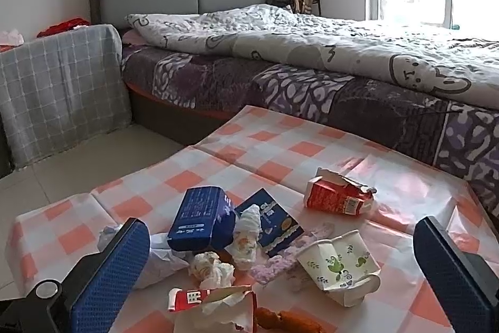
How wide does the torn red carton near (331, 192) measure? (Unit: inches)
Approximately 2.2 in.
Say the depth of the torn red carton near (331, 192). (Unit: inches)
18.0 in or so.
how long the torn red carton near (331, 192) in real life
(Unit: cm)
Looks like 10.0 cm.
